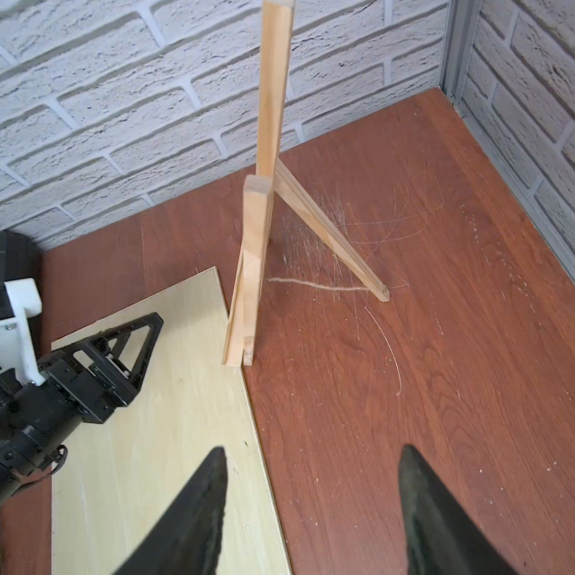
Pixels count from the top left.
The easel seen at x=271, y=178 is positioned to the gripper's left.
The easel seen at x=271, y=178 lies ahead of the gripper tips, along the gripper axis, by 15 cm.
